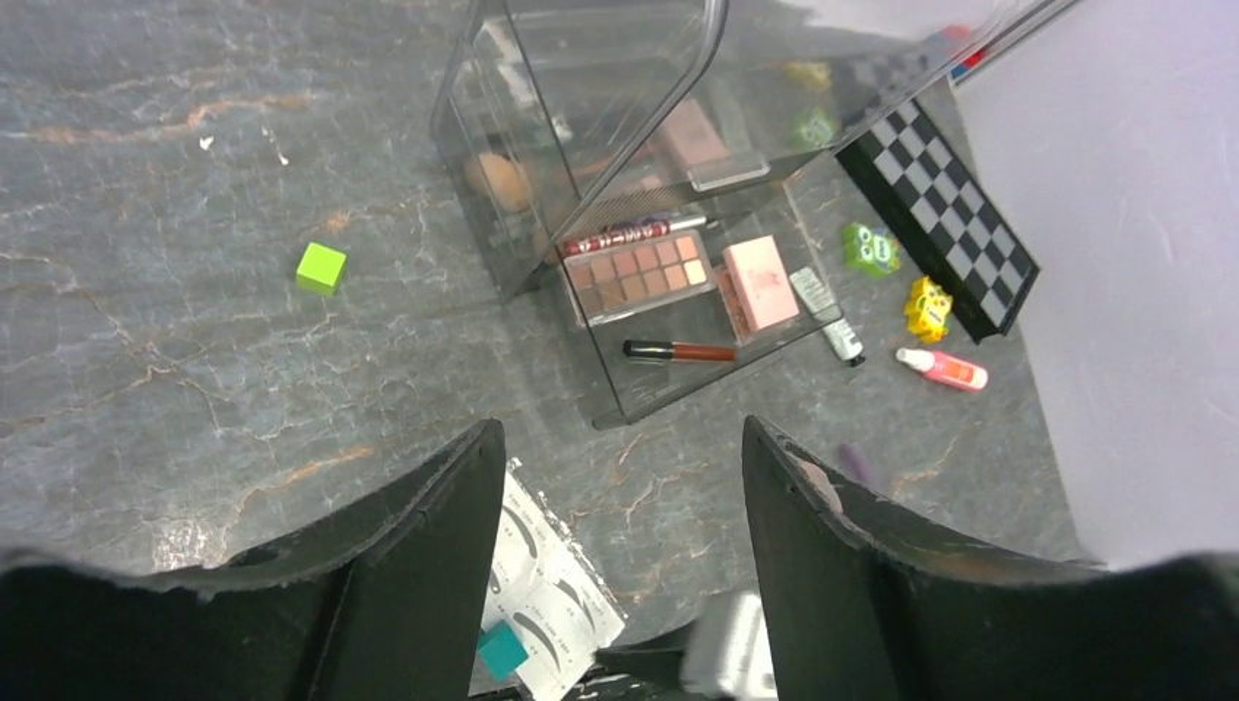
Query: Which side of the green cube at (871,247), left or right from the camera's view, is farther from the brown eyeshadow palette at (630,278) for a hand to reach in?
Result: Right.
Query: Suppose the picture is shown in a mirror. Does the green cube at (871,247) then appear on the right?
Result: No.
